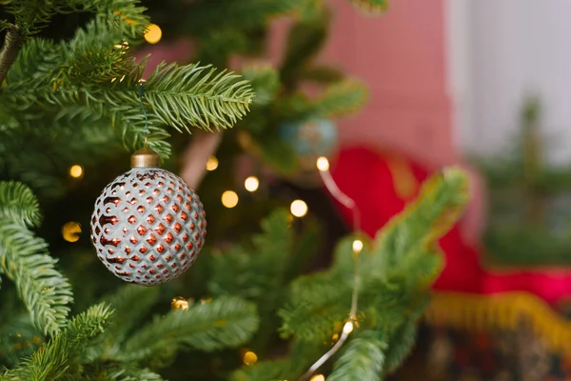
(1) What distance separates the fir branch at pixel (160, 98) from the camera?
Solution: About 61.0 centimetres.
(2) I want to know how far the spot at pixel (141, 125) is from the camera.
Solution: About 64.5 centimetres.
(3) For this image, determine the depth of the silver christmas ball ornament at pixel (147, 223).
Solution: About 60.7 centimetres.
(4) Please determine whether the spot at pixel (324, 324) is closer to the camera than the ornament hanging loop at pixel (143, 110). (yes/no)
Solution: No.
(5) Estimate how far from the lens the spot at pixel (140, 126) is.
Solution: About 64.5 centimetres.
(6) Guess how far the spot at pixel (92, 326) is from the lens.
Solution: About 59.3 centimetres.
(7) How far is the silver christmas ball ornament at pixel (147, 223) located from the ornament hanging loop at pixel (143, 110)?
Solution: About 7.5 centimetres.
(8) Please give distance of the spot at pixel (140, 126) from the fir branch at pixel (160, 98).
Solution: About 4.2 centimetres.
